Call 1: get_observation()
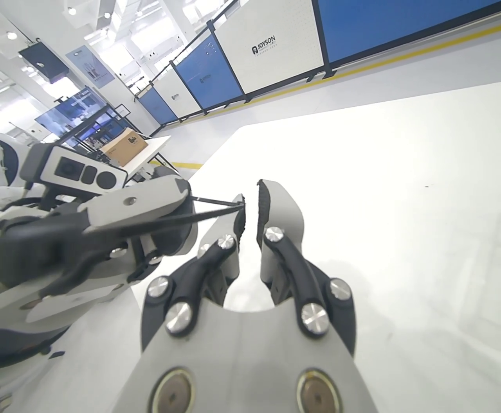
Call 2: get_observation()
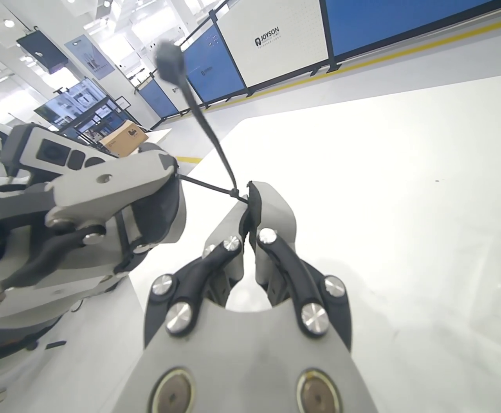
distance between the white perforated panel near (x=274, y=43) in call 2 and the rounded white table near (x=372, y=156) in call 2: 259 centimetres
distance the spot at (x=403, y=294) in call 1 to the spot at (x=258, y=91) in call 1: 306 centimetres
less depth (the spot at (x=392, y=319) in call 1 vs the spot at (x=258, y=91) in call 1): the spot at (x=392, y=319) in call 1
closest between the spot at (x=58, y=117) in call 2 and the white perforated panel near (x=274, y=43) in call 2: the white perforated panel near (x=274, y=43) in call 2
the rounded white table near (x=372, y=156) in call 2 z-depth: 28 centimetres
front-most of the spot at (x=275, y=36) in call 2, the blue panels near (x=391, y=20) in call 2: the blue panels near (x=391, y=20) in call 2
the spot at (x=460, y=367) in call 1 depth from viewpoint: 13 centimetres
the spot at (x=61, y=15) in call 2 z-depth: 340 centimetres
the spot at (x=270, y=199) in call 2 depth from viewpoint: 10 centimetres
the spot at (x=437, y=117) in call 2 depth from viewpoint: 26 centimetres
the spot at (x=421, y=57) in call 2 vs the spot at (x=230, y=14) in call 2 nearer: the spot at (x=421, y=57) in call 2
